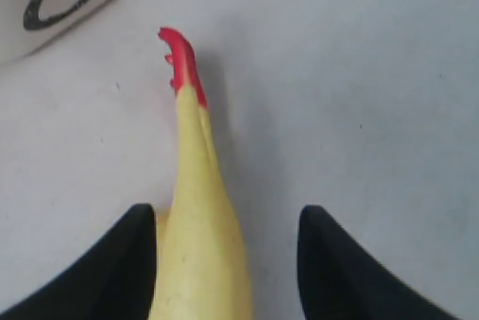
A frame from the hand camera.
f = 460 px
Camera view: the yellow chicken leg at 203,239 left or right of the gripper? left
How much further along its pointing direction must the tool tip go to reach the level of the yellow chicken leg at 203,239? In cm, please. 8.0
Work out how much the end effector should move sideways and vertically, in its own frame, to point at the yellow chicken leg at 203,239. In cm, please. left 1.1, then down 5.8
